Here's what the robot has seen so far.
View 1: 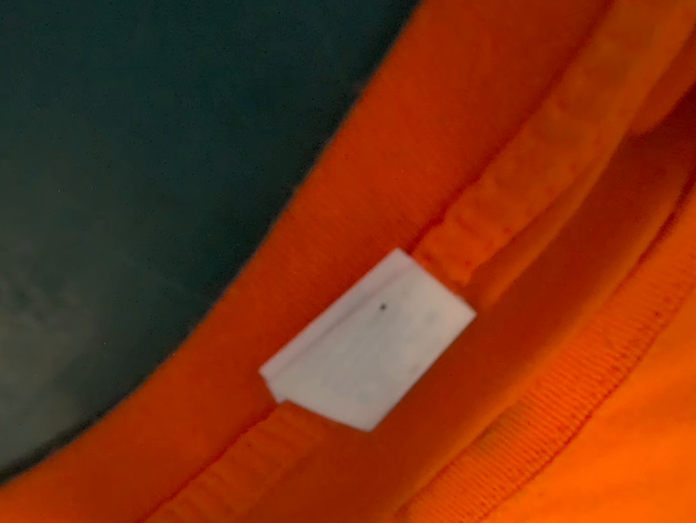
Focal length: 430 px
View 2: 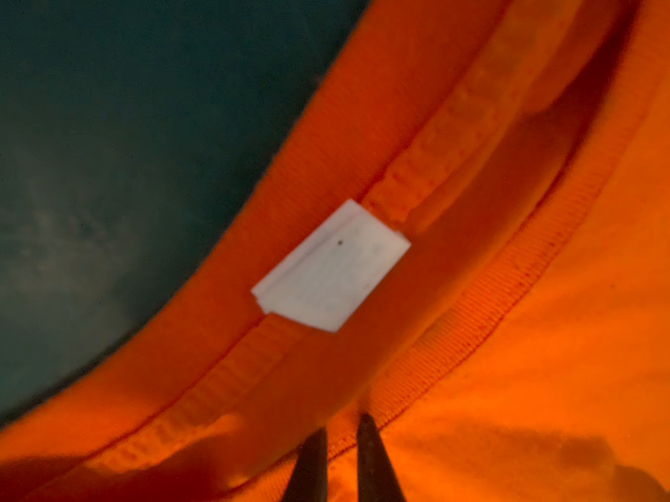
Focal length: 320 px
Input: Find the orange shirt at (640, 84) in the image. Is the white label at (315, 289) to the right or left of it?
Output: left
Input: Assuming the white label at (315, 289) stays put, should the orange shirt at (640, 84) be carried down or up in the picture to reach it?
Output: down
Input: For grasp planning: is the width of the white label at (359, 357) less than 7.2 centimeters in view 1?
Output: yes
